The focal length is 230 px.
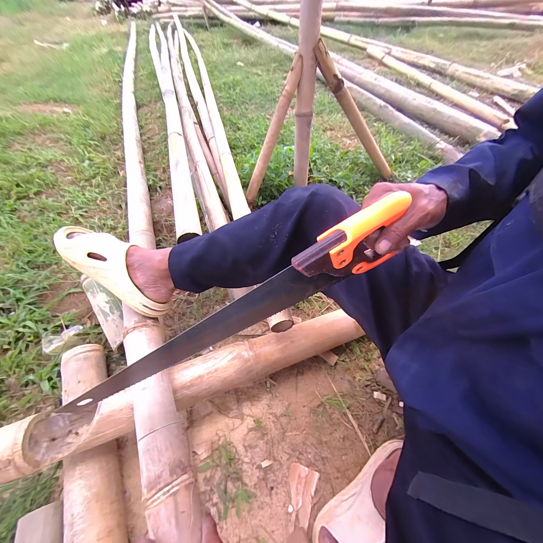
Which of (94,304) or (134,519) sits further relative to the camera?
(94,304)

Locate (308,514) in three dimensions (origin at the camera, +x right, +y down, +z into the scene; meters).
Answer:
(0.073, 0.473, 0.448)

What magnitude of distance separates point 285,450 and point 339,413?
155 mm

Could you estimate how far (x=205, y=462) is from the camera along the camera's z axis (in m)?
0.49

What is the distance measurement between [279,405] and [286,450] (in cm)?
8.7

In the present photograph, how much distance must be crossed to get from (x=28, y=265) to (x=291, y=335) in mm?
922

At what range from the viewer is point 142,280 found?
0.47 meters

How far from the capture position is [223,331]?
325 millimetres

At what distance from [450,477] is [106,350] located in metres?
0.80

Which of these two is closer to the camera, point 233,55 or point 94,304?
point 94,304

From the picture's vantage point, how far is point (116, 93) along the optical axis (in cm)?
174.2

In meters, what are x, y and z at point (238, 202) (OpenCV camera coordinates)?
(-0.108, -0.227, 0.754)

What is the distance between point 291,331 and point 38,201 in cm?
112.4

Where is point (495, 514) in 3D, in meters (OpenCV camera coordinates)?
(0.221, 0.240, 0.227)

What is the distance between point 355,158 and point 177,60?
173.7 centimetres

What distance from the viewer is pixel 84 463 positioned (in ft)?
1.40

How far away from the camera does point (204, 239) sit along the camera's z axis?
0.47 meters

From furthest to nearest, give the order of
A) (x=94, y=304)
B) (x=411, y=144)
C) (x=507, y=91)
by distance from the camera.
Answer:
1. (x=507, y=91)
2. (x=411, y=144)
3. (x=94, y=304)

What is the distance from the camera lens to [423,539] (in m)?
0.26

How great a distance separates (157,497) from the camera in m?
0.31

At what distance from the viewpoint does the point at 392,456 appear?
44.8cm

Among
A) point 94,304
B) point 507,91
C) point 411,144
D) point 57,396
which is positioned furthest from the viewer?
point 507,91
